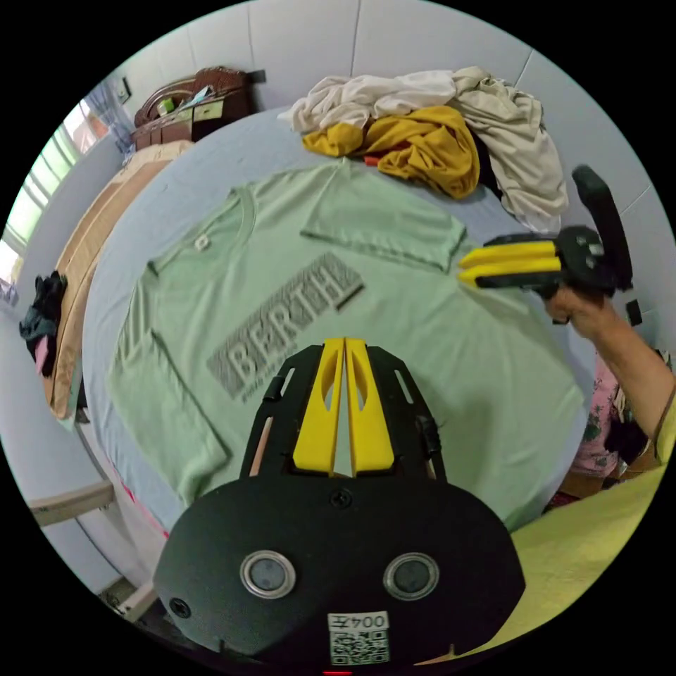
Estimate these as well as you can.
Q: Estimate depth: the spot at column 329, row 331. Round it. Don't use digits.
A: twenty-three centimetres
Q: depth of the spot at column 305, row 249
Round it. Don't use digits.
A: twenty-five centimetres
Q: Depth estimate for the spot at column 416, row 362, please. Round it. Don't use digits.
A: twenty-three centimetres
Q: What's the distance from my viewpoint to the spot at column 265, row 374? Round it. Don't use digits.
A: twenty-two centimetres
Q: How far back from the lens is the spot at column 205, row 270? Round it. Don't use digits.
A: twenty-four centimetres
Q: In the actual world, the spot at column 265, row 374 is how far from the spot at column 205, row 270? Round it. Don't use digits.
A: eighteen centimetres
Q: Estimate the distance from the camera to the spot at column 427, row 254. Round it. Don't use digits.
A: twenty-five centimetres
